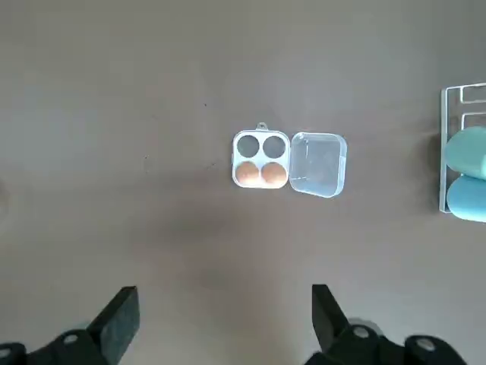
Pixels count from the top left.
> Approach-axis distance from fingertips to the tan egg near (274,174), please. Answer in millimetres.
372
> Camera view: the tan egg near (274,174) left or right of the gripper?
right
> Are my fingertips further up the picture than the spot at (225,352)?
yes
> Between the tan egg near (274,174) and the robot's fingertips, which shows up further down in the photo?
the robot's fingertips
